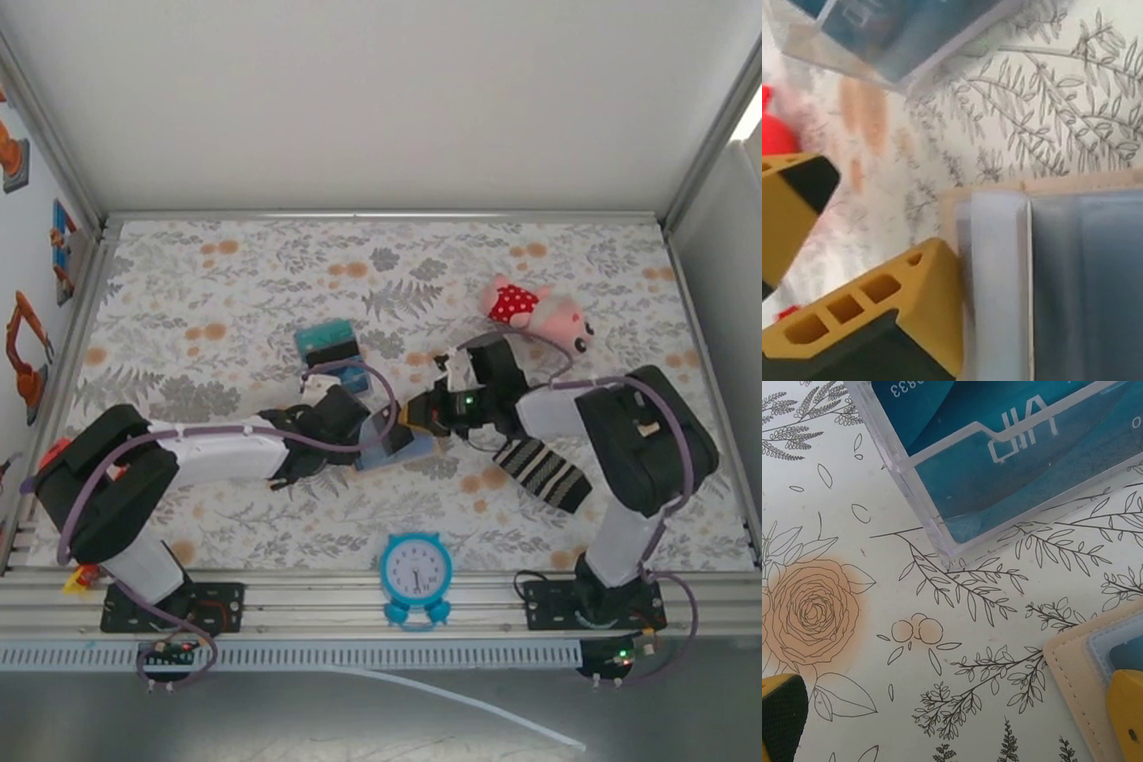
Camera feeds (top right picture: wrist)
Give me the depth of the point at (x=884, y=44).
=> about 18.2 cm
Is the point at (x=1038, y=188) farther from the camera than the point at (x=854, y=266), or is it the other way around?
=> the point at (x=854, y=266)
Calculate the distance from the point at (x=811, y=314) to the point at (x=779, y=64).
=> about 35.8 cm
Need depth of the point at (x=779, y=64) from the camera.
=> about 47.9 cm
